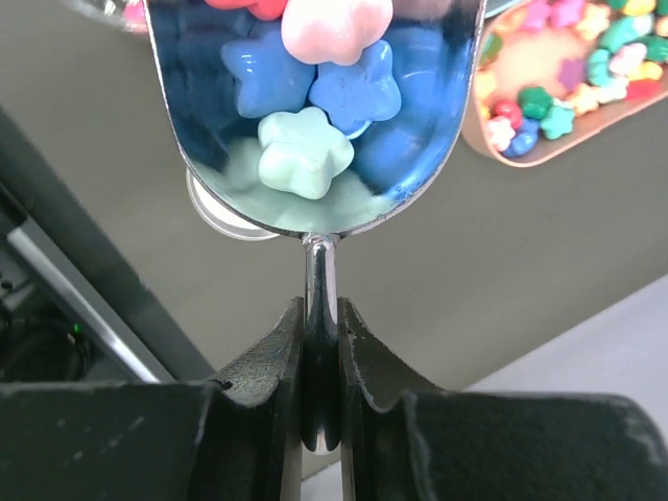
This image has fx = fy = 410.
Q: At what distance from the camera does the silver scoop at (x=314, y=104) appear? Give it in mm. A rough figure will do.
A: 126 mm.
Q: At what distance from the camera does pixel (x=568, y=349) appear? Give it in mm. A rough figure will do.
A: 441 mm.
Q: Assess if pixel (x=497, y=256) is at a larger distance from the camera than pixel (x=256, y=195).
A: Yep.
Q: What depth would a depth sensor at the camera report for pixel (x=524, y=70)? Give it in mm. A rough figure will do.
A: 293 mm.
